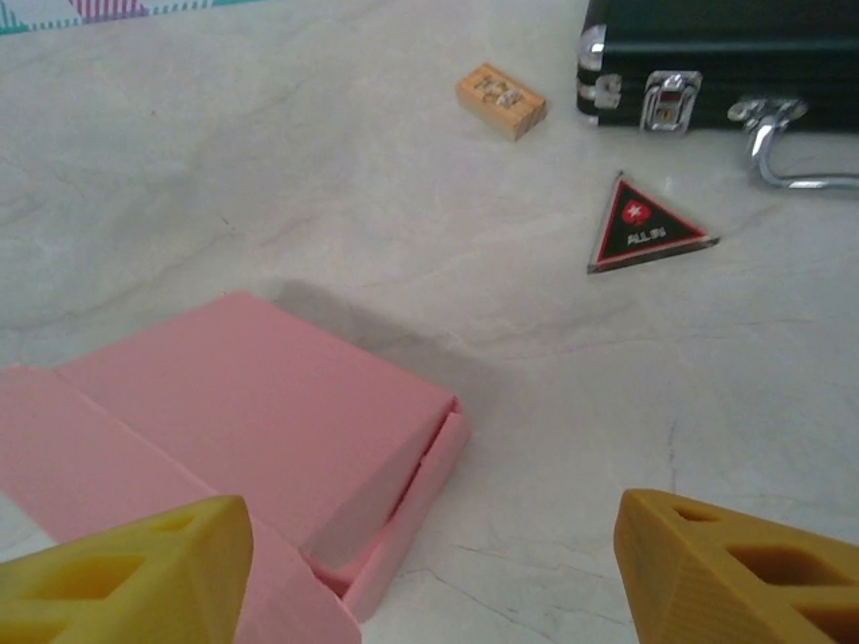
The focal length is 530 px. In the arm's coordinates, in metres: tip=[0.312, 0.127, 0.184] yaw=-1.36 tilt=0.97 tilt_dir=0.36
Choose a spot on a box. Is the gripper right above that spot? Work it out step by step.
Box: pixel (255, 401)
Going straight down, the gripper lands at: (509, 573)
Offset right in the image ≈ -0.095 m
Offset up in the image ≈ 0.063 m
Image right, in the arm's axes = (cos(yaw), sin(yaw)) = (cos(-1.36), sin(-1.36)) = (0.209, -0.978)
Image up, in the arm's axes = (-sin(yaw), cos(yaw)) = (0.978, 0.209)
Move = offset right × image right + offset up × image up = -0.095 × (0.209, -0.978) + 0.063 × (0.978, 0.209) = (0.042, 0.106) m
Target = tip + move = (0.312, 0.127) + (0.042, 0.106) = (0.354, 0.233) m
Distance to move = √(0.042² + 0.106²) = 0.114 m
Lined up (within 0.02 m)? 0.114 ≥ 0.02, so no
